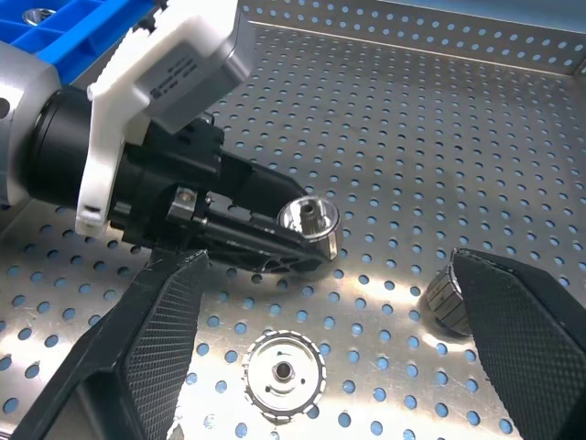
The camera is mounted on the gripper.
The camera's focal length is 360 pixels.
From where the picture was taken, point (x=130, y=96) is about 12.0 centimetres away.
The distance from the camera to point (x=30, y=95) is 13.1 centimetres.
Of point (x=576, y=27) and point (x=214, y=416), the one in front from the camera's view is point (x=214, y=416).
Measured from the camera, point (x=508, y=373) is 7.6 centimetres away.
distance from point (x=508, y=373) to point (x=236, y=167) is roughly 17.1 centimetres
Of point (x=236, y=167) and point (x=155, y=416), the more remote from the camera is point (x=236, y=167).
